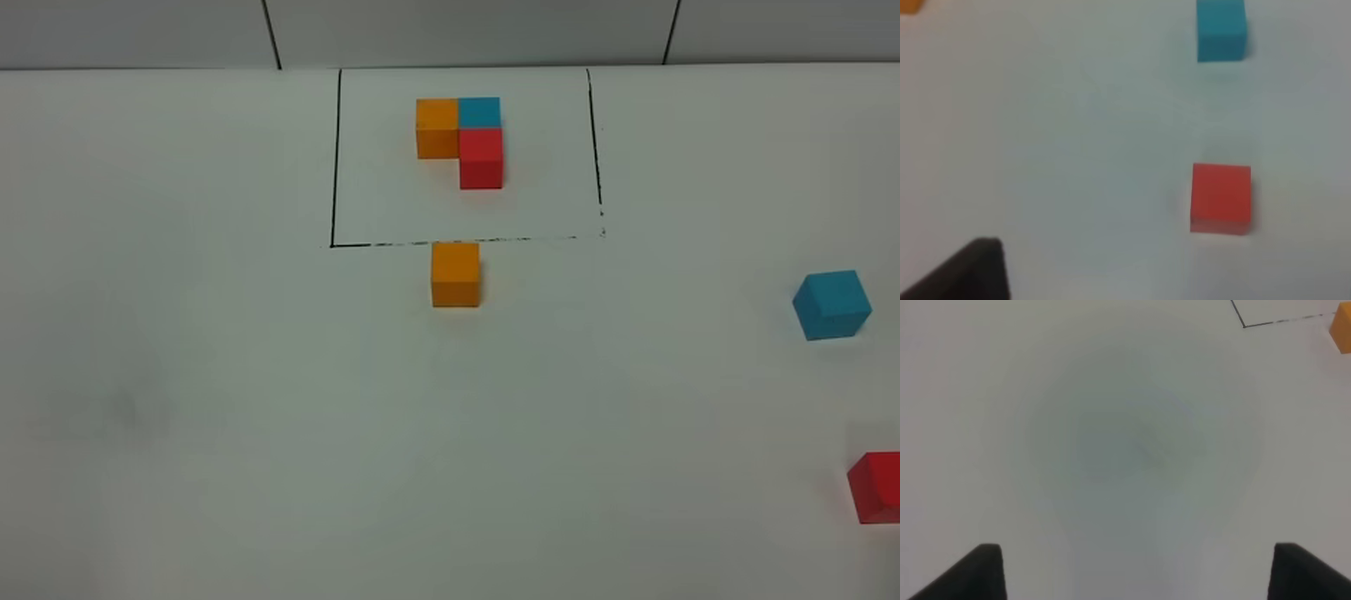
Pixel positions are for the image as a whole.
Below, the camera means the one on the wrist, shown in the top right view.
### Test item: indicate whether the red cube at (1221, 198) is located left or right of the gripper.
Right.

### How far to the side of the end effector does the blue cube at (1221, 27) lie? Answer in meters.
Right 0.055 m.

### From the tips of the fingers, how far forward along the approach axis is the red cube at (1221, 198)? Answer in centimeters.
18.0 cm.

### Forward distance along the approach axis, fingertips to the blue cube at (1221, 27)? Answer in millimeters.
297 mm.

